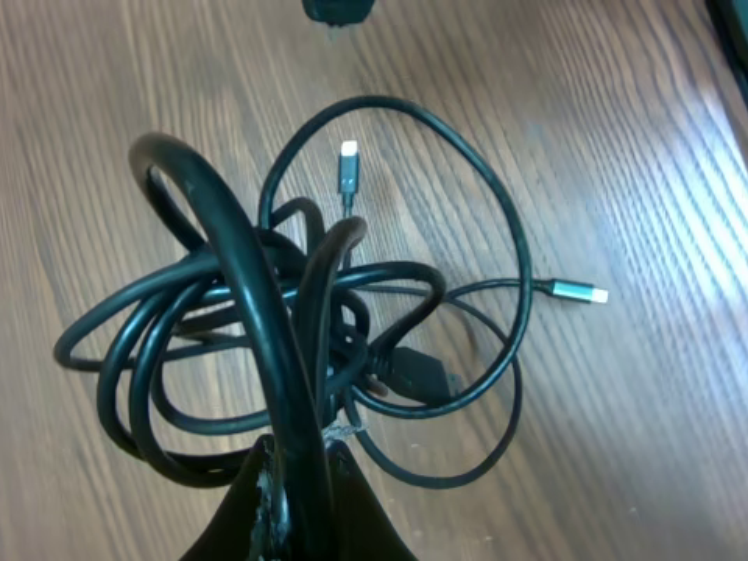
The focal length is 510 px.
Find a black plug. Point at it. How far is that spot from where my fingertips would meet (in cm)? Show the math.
Where the fingertips would meet: at (308, 460), depth ≈ 9.5 cm
Black plug: at (416, 379), depth ≈ 31.6 cm
Forward = object depth - fingertip depth = 31.6 - 9.5 = 22.1 cm
Right of the fingertips ≈ 6.5 cm
Down from the fingertips ≈ 2.7 cm
Total distance = sqrt(forward^2 + right^2 + down^2) = sqrt(22.1^2 + 6.5^2 + 2.7^2) = 23.2 cm
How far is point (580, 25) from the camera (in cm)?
31.0
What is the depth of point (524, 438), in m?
0.305
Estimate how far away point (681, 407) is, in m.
0.284
